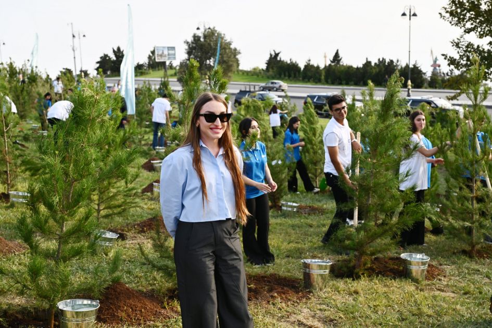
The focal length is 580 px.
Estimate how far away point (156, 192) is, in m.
9.758
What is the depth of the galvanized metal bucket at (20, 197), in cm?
871.9
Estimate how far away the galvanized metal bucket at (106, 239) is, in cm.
704.7
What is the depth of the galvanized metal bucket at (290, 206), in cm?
955.5
